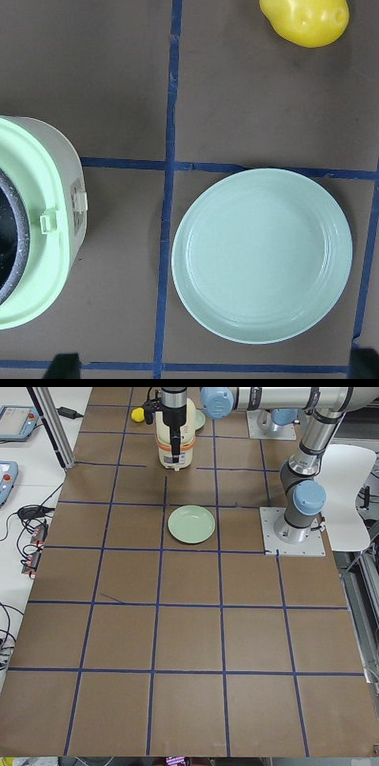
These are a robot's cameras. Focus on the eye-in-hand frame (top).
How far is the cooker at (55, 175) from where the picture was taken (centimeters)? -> Looks like 31.1 centimeters.
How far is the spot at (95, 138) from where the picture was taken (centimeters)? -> Looks like 47.0 centimeters.
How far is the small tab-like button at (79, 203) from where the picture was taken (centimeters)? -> Looks like 38.2 centimeters.
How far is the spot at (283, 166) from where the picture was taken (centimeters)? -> Looks like 49.3 centimeters.
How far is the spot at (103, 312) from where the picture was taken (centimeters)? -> Looks like 50.4 centimeters.
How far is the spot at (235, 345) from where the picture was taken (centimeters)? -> Looks like 52.4 centimeters.
